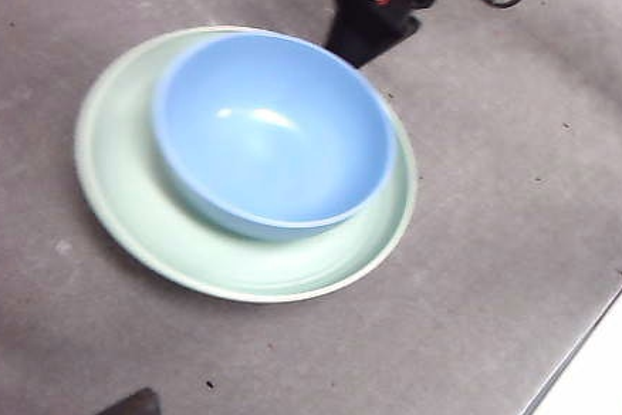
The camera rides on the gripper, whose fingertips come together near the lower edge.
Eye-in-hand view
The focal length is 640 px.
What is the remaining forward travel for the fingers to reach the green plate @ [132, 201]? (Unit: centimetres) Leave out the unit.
28.1
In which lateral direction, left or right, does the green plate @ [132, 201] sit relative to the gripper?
left
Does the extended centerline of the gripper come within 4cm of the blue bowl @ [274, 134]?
no
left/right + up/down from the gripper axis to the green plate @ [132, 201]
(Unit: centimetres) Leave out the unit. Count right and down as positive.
(-16.8, 4.2)
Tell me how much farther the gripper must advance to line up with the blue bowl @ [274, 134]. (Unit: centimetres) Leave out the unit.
35.9
